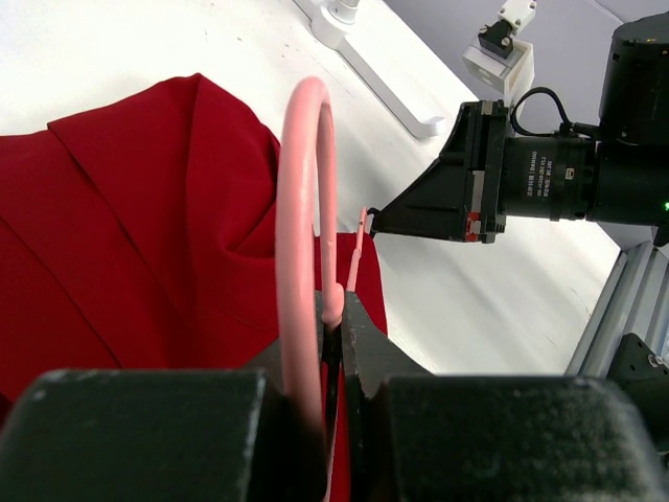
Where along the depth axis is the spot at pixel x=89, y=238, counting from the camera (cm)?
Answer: 24.6 centimetres.
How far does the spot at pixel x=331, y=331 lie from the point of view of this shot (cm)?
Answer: 11.1 centimetres.
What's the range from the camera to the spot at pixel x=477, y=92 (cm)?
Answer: 62.6 centimetres.
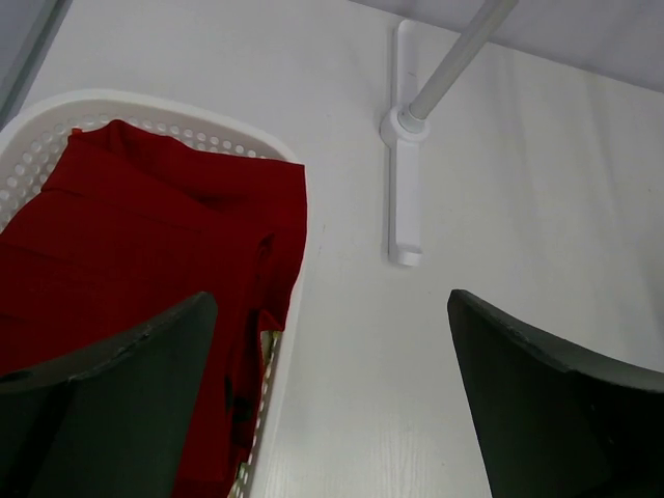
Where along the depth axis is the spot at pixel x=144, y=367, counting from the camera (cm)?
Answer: 9.5 centimetres.
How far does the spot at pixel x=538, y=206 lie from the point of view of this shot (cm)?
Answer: 53.0 centimetres.
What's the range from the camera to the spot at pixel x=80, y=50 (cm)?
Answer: 45.8 centimetres.
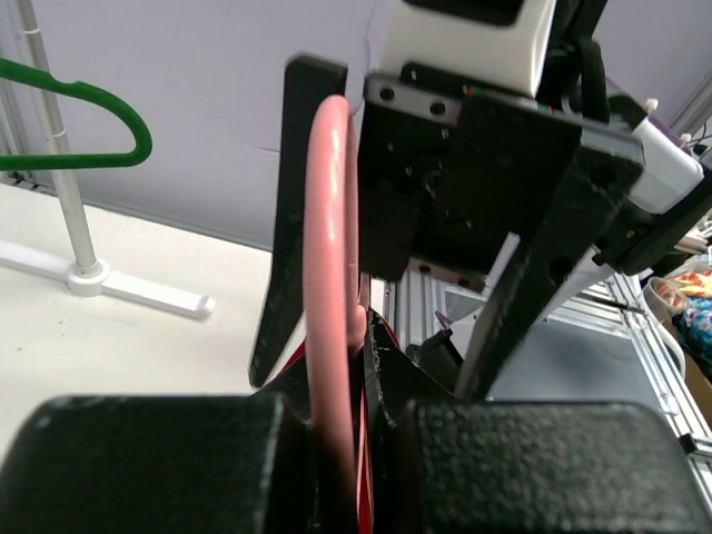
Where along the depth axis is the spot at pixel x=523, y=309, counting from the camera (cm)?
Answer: 14.9 centimetres.
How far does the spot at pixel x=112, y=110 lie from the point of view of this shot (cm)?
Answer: 30.7 centimetres.
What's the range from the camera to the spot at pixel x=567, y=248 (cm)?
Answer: 14.5 centimetres.
